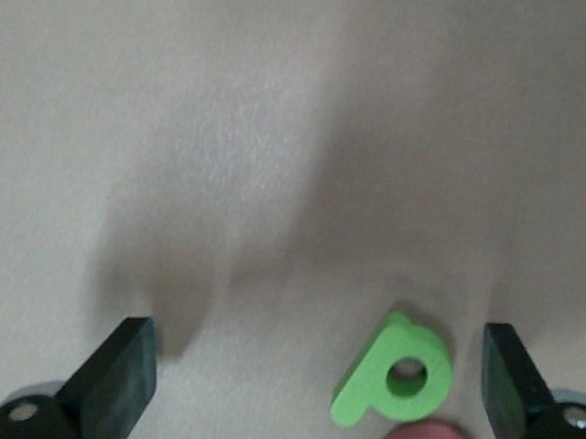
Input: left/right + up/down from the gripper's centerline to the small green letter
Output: right 15 mm / down 1 mm
